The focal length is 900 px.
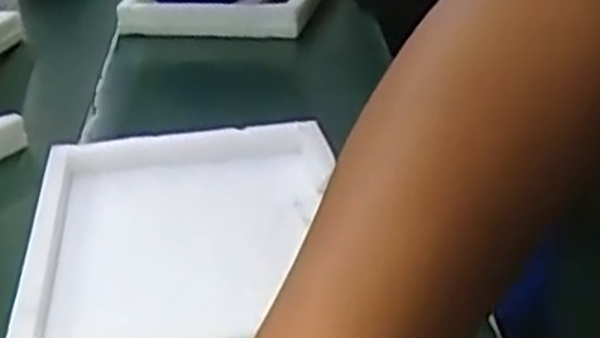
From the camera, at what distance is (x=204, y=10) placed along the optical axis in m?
1.436

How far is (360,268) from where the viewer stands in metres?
0.234

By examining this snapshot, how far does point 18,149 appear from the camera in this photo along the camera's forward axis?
106.8 centimetres

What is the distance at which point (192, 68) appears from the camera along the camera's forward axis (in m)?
1.363

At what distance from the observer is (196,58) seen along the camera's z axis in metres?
1.357

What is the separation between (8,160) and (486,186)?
89.3cm

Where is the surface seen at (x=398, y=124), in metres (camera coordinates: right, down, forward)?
(0.027, -0.012, 0.252)

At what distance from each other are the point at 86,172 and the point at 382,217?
0.739 meters

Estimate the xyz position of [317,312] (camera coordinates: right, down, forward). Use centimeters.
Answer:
(0.4, 3.5, 22.4)

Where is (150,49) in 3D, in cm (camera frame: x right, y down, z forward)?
(-23.1, -18.5, 139.3)

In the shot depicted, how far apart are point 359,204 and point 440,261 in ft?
0.115

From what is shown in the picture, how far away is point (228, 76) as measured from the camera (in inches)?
53.40

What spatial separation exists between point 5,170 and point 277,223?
388 mm

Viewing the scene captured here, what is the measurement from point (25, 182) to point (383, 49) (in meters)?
0.731

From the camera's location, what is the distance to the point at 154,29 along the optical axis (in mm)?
1439

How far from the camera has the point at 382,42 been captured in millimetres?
1569

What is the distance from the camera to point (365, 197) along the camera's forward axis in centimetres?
24.7

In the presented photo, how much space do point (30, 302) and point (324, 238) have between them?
527 mm
